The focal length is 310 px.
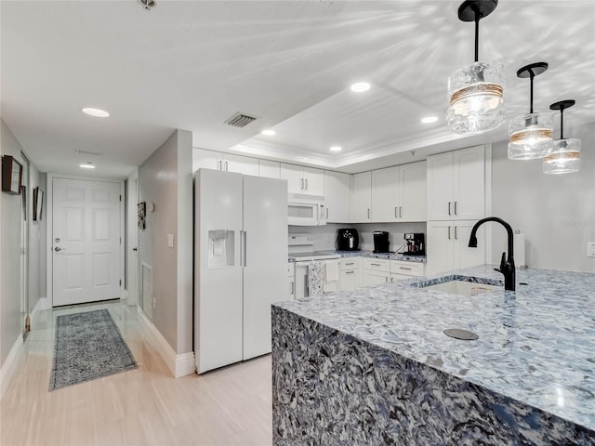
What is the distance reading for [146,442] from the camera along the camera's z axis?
1.86m

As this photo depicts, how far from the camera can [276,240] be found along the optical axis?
3188 mm

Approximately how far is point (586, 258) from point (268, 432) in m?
2.97

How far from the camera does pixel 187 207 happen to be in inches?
109

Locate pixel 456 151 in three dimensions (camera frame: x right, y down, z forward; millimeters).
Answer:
(1825, -819, 3588)

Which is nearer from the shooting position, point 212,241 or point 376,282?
point 212,241

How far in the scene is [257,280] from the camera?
305 centimetres

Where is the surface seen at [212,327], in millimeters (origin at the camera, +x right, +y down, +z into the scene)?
(-750, 922, 2748)

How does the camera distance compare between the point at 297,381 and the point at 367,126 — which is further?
the point at 367,126

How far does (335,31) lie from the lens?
1.41 metres

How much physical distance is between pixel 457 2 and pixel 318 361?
153 cm

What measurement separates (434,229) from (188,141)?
2.93 metres

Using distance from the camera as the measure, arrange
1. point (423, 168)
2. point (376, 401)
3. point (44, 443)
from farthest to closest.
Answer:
point (423, 168) → point (44, 443) → point (376, 401)

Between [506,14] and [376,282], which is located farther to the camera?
[376,282]

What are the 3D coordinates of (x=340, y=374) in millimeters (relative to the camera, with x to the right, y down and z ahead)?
(137, 482, 989)

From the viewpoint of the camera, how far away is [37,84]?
1.85 m

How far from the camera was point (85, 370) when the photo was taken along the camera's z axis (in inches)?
109

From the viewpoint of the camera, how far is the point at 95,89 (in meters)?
1.93

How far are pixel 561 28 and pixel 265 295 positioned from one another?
282 centimetres

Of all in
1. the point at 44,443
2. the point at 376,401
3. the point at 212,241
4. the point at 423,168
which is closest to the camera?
the point at 376,401

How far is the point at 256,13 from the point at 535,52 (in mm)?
1540

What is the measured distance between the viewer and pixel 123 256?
17.7 ft

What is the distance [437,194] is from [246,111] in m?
2.57
